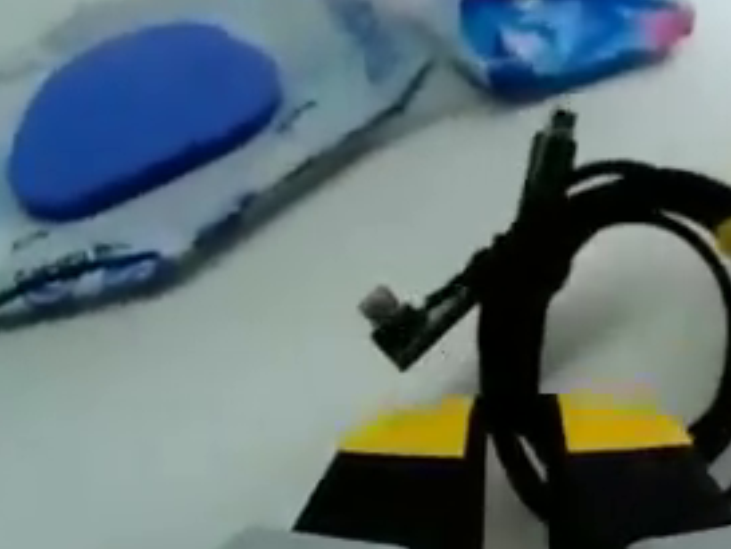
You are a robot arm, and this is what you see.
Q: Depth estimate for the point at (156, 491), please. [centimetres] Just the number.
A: 14.7
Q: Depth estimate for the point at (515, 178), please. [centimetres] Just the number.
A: 19.5
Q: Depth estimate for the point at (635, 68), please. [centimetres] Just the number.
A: 22.4
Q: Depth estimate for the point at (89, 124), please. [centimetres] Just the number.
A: 18.6
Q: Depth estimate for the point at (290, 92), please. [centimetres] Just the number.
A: 20.1
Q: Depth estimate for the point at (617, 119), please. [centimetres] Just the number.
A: 21.0
